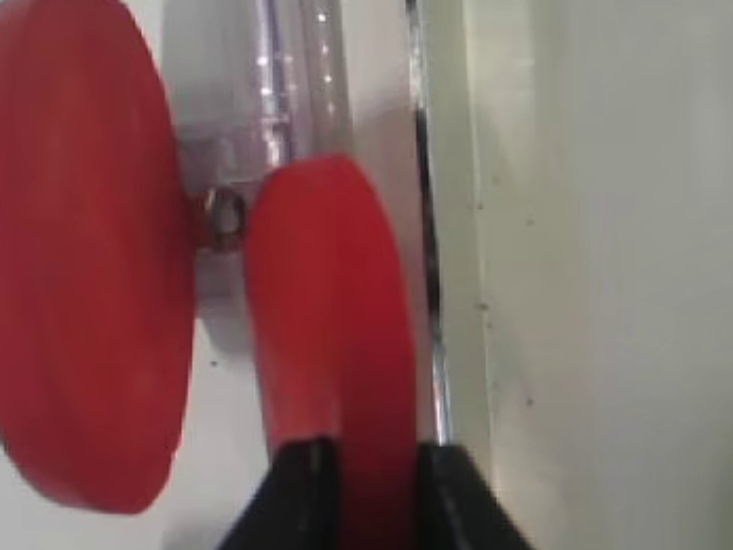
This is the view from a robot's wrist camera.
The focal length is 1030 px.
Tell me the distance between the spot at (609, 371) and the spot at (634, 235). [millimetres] The distance of the spot at (609, 371) from the spot at (634, 235) is about 28 millimetres.
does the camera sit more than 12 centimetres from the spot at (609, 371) Yes.
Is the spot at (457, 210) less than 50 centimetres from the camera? Yes.
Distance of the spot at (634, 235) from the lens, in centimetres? Relative to the camera, the spot at (634, 235) sits at a depth of 19.9 centimetres.
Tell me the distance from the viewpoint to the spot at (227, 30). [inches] The distance between the lens and the spot at (227, 30) is 7.6 inches.
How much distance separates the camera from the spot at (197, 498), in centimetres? The camera sees the spot at (197, 498) at a depth of 22.0 centimetres.
